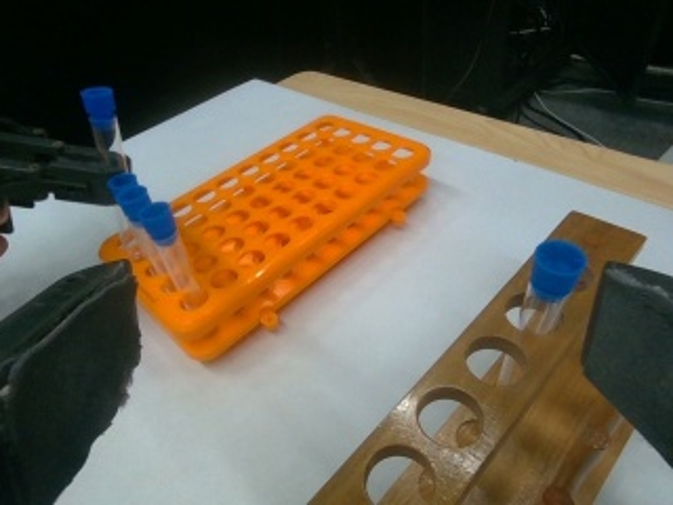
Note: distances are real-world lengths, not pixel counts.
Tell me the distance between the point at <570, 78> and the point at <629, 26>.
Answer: 48.2 cm
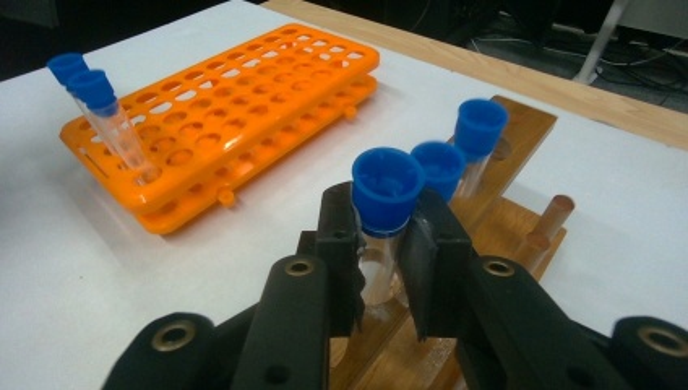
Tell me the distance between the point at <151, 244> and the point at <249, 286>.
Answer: 8.2 cm
